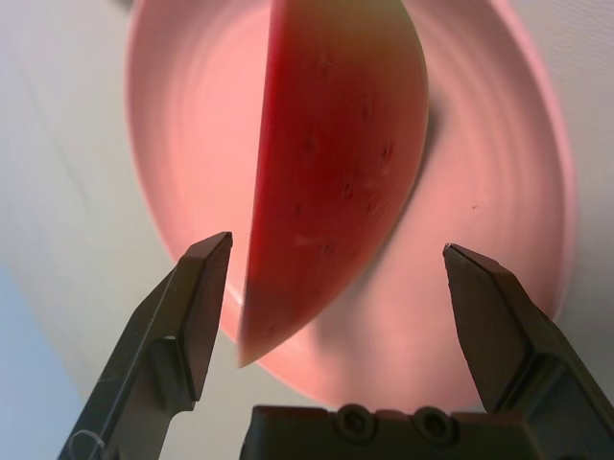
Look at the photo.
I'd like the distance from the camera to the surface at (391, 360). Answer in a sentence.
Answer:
It's roughly 172 mm from the lens.
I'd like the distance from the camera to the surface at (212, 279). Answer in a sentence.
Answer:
It's roughly 105 mm from the lens.
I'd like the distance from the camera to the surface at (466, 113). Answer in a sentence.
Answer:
It's roughly 120 mm from the lens.
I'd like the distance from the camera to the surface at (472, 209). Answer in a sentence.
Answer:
It's roughly 131 mm from the lens.
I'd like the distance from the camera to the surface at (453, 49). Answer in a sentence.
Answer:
It's roughly 114 mm from the lens.
